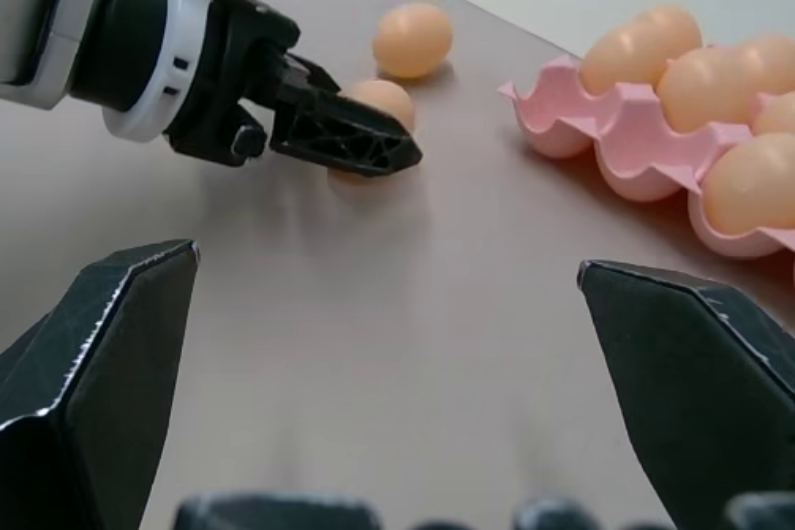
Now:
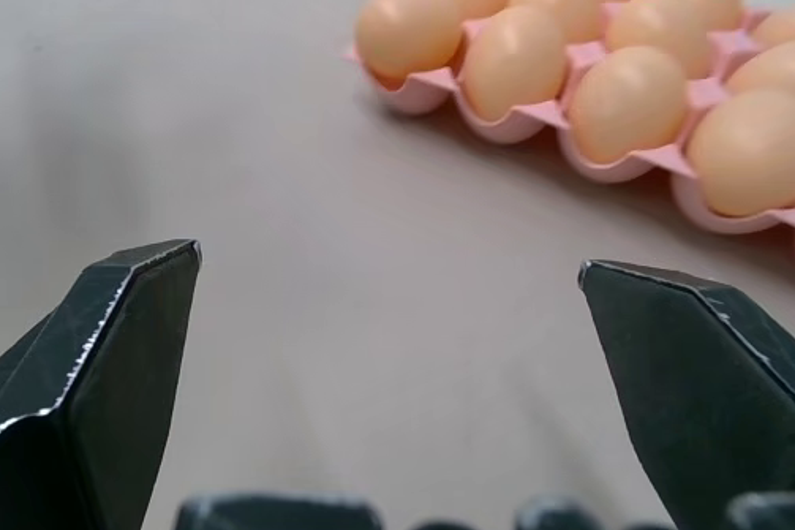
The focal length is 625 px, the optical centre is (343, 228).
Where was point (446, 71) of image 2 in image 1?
[592, 121]
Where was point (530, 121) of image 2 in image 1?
[664, 180]
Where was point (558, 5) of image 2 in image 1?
[713, 84]
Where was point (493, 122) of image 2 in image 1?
[627, 175]
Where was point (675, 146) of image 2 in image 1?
out of view
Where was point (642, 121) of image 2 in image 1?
[775, 200]
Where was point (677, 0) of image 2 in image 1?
out of view
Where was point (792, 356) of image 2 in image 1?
on the gripper
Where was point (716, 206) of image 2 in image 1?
out of view
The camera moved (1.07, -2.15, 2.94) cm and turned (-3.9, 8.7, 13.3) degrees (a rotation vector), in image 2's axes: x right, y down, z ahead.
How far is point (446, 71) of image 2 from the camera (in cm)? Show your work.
Match in image 1: (592, 121)
Lens distortion: small
Corrected for the turn = (592, 121) rotated by (3.9, -8.7, -13.3) degrees = (457, 40)
Shift in y = 40 - 71 = -31 px
Pixels from centre = 40 - 228 = -188 px
Depth = (focal length × move down - pixels from centre × move ahead) / shift = (625 × (-2.15) - (-188) × 2.94) / (-31) = (-1343.75 - (-552.72)) / (-31) = -791.03 / (-31) = 25.5 cm
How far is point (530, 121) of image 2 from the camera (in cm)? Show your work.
Match in image 1: (664, 180)
Lens distortion: small
Corrected for the turn = (664, 180) rotated by (3.9, -8.7, -13.3) degrees = (532, 83)
Shift in y = 83 - 121 = -38 px
Pixels from centre = 83 - 228 = -145 px
Depth = (focal length × move down - pixels from centre × move ahead) / shift = (625 × (-2.15) - (-145) × 2.94) / (-38) = (-1343.75 - (-426.3)) / (-38) = -917.45 / (-38) = 24.1 cm
